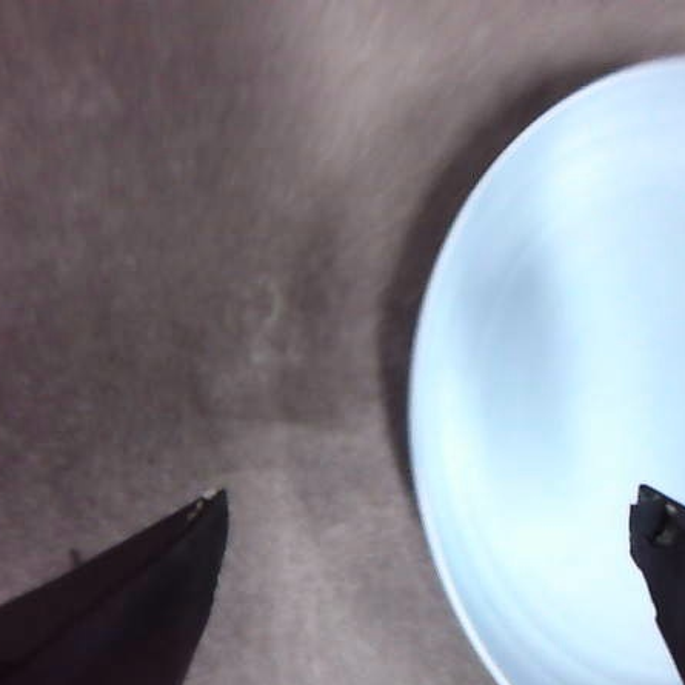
[request] How far away from the fingertips is the plate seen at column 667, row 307, in mm?
[reply] 113 millimetres
